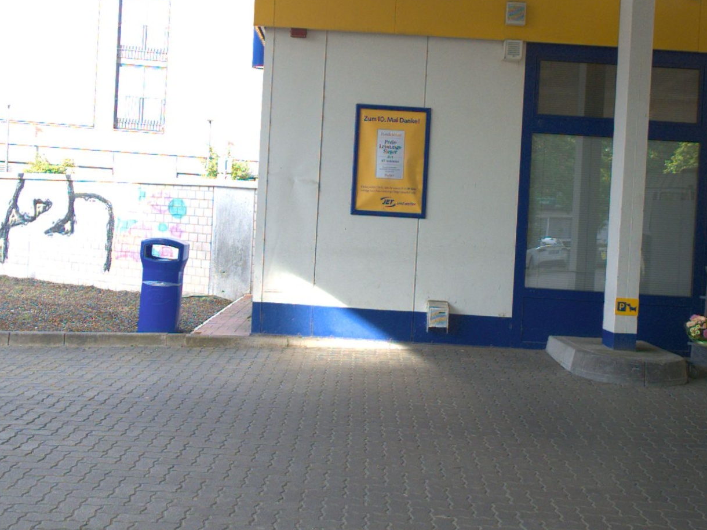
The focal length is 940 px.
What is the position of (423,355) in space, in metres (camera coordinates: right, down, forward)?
(0.67, 0.82, 8.96)

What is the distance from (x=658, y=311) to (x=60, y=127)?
33.4 metres

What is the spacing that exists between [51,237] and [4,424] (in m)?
10.7

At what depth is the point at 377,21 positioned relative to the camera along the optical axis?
29.6 feet

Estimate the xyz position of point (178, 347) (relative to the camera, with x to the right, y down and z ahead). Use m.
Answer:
(-1.70, 0.76, 9.11)

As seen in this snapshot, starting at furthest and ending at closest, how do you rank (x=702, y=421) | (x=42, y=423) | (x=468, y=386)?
1. (x=468, y=386)
2. (x=702, y=421)
3. (x=42, y=423)

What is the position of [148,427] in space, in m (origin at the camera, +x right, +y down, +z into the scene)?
(-1.36, 1.03, 6.24)

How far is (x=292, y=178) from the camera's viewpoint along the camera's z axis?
30.3ft

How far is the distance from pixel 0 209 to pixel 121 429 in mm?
12259

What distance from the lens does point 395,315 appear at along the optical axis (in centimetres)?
931

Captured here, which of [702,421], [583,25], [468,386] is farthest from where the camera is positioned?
[583,25]

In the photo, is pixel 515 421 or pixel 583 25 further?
pixel 583 25

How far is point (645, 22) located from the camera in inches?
325

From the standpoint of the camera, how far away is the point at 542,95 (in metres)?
9.23

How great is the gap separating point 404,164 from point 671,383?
3153 mm

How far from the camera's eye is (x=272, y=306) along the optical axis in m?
9.29

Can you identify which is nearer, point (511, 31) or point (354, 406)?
point (354, 406)

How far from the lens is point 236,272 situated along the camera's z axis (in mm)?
14138

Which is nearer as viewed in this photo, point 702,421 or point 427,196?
point 702,421

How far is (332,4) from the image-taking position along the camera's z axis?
905 centimetres

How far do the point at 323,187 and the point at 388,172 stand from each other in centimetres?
66

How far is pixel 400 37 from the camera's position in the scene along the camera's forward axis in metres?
9.13

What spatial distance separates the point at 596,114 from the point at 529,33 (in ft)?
3.45
